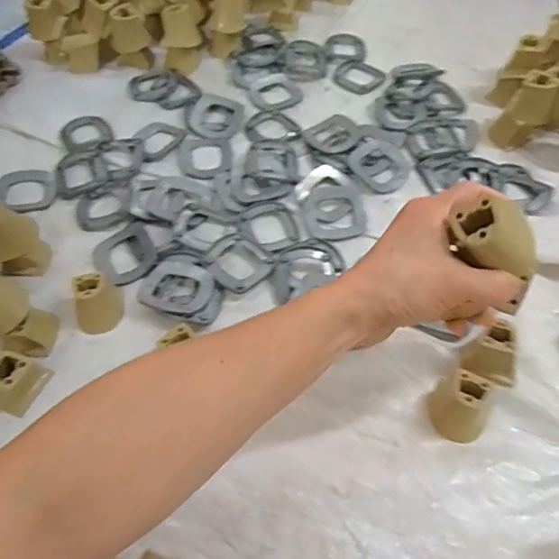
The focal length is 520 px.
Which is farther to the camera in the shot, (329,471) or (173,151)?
(173,151)

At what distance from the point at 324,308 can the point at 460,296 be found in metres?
0.080

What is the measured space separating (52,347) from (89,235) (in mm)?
129

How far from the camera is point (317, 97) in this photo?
0.652 m

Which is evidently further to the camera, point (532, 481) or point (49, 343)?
point (49, 343)

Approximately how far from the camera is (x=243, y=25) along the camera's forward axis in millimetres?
710

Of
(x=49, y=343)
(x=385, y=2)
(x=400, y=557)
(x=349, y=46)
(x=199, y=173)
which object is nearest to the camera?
(x=400, y=557)

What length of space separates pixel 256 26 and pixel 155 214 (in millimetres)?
376

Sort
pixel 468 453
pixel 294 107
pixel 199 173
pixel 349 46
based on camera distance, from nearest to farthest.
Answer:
pixel 468 453, pixel 199 173, pixel 294 107, pixel 349 46

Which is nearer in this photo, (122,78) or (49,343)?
(49,343)

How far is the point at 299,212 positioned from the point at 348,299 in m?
0.254

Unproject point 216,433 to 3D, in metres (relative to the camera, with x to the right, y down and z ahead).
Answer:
(-0.031, 0.077, 0.259)

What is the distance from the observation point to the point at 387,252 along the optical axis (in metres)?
0.307

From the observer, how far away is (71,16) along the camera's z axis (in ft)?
2.283

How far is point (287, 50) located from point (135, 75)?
0.202m

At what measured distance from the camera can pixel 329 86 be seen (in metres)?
0.669

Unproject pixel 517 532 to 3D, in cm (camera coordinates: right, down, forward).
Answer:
(16.2, 17.2, 35.2)

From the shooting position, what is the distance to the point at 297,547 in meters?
0.351

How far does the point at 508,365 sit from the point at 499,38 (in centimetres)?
56.7

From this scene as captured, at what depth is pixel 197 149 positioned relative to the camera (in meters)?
0.592

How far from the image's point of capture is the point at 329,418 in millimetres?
403

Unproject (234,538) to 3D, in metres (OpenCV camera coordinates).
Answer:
(-0.031, 0.180, 0.359)

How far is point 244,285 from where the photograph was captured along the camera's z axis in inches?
18.54
